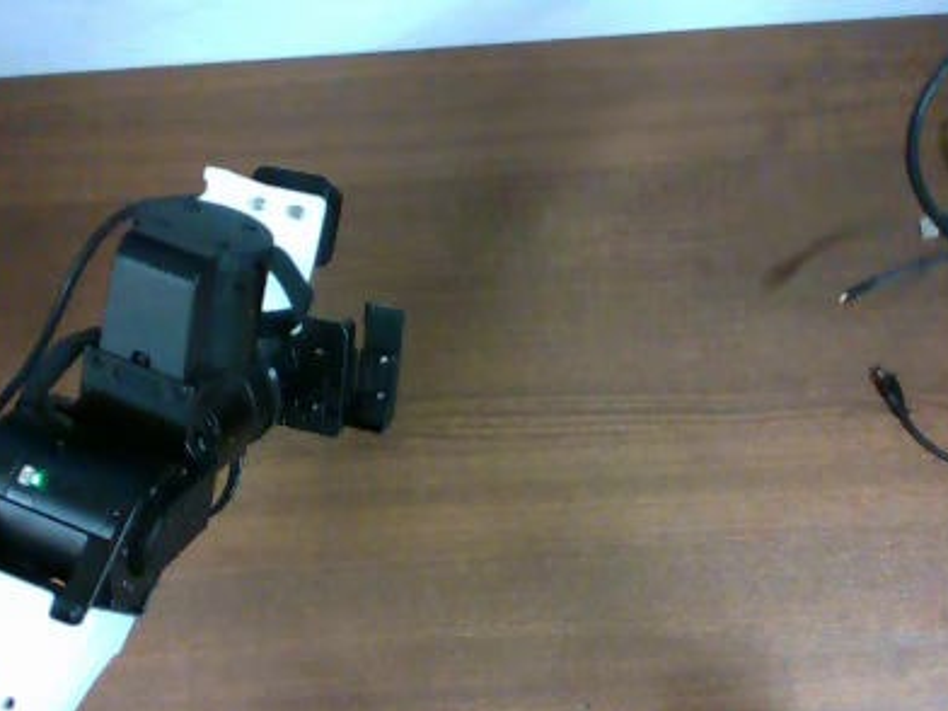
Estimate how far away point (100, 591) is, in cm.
40.1
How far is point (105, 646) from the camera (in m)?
0.422
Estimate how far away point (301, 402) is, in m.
0.573
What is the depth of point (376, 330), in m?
0.574
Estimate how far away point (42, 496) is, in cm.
41.0
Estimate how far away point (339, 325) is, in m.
0.548
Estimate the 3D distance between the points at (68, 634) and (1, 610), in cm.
2.7
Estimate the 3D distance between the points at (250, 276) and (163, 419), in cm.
6.8
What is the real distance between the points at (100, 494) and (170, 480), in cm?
2.9
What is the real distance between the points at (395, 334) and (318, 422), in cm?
6.1
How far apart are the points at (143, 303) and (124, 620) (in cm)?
12.4
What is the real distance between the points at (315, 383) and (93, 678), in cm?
19.4
